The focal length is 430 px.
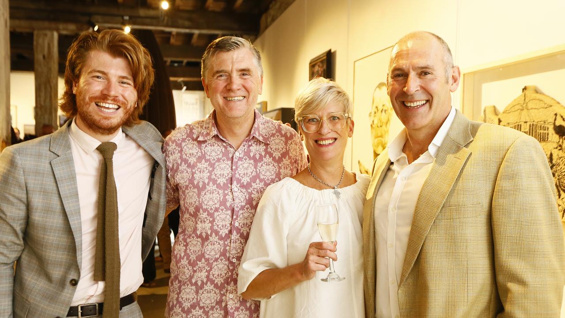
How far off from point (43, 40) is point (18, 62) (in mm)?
6337

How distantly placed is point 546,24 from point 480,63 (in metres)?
0.46

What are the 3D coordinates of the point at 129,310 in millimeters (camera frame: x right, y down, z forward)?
(-636, 630, 1787)

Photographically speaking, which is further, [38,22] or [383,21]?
[38,22]

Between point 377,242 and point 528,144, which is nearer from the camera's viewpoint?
point 528,144

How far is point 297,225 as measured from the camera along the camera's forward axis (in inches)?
69.1

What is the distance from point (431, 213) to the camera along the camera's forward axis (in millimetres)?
1435

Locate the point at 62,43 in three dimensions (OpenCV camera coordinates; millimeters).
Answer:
(-5442, -2860, 10609)

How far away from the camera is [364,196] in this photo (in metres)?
1.86

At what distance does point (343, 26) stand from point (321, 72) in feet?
2.06

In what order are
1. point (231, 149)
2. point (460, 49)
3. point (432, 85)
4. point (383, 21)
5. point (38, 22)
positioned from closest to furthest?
point (432, 85), point (231, 149), point (460, 49), point (383, 21), point (38, 22)

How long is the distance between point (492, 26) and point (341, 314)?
165cm

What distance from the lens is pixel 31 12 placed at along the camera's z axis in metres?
7.68

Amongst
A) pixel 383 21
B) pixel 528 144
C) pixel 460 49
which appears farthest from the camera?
pixel 383 21

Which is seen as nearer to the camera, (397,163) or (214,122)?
(397,163)

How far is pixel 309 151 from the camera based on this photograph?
74.3 inches

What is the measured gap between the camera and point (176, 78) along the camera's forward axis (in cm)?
1287

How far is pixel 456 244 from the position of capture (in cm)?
139

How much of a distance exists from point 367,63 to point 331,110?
78.8 inches

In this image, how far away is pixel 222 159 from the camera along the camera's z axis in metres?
2.07

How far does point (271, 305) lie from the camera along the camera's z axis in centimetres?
179

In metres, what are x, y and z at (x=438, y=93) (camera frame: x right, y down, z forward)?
(0.57, -0.24, 1.58)

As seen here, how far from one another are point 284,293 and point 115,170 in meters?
0.87
